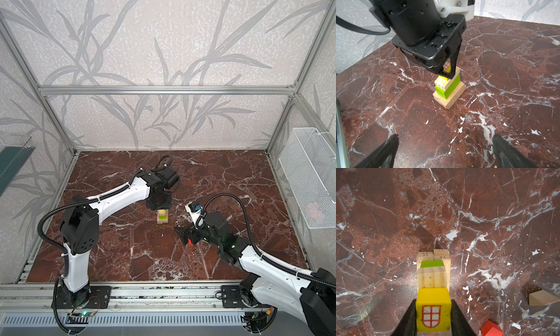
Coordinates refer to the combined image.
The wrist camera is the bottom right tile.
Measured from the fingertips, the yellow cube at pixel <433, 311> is 18 mm away.
